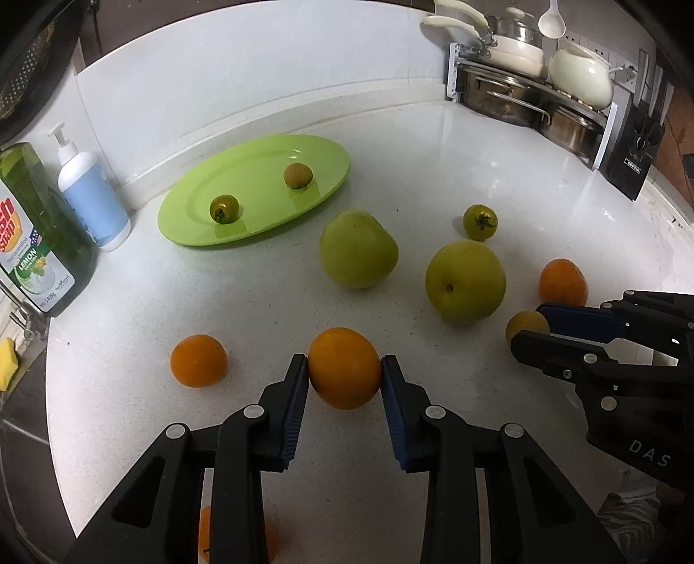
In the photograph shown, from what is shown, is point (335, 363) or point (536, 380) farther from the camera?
point (536, 380)

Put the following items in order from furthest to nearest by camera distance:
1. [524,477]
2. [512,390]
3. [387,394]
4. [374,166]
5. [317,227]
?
[374,166] > [317,227] > [512,390] > [387,394] > [524,477]

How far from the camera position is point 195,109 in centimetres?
26.9

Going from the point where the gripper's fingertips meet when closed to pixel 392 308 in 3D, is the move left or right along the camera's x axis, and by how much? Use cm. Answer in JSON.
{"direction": "right", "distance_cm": 3.1}

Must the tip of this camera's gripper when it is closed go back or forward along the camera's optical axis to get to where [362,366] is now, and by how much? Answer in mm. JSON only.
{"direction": "back", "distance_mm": 23}

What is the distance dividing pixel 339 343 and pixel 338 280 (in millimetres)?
58

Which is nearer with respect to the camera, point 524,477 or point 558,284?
point 524,477

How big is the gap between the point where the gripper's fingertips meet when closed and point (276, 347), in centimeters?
5.0

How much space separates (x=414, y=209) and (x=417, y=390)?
7.17 inches

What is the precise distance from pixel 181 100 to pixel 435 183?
359mm

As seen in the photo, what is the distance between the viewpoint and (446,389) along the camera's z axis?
135mm

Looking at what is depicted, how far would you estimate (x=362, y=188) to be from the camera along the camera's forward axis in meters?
0.255

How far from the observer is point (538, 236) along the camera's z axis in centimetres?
20.3

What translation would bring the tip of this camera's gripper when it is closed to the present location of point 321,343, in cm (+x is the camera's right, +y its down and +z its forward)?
(-0.9, -1.4, -1.6)

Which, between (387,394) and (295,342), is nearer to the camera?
(387,394)

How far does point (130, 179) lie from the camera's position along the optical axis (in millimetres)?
267

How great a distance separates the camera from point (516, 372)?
0.134 m

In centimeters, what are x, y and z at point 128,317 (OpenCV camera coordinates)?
(-19.2, 2.0, 18.0)

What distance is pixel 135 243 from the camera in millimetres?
244

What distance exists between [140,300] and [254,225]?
0.128m

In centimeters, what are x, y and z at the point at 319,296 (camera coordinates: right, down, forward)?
(-1.7, 0.1, 17.9)

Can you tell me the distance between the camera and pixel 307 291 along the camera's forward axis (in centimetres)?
18.3

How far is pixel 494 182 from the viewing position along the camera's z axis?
0.851 feet

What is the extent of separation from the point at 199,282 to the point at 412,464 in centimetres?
20.0

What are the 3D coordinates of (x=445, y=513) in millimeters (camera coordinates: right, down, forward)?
(22, 48, 40)

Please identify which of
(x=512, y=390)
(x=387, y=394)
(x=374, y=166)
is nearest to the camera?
(x=387, y=394)

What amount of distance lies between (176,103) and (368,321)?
385 mm
